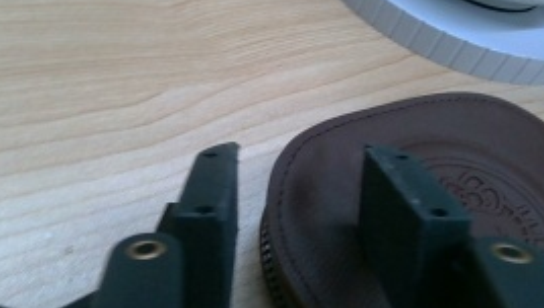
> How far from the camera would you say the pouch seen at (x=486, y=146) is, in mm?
138mm.
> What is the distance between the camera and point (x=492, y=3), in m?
0.216m.
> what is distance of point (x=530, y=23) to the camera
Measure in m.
0.221m.
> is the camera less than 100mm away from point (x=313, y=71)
No.
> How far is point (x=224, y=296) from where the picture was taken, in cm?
7.7cm.
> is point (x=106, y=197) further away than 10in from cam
No.
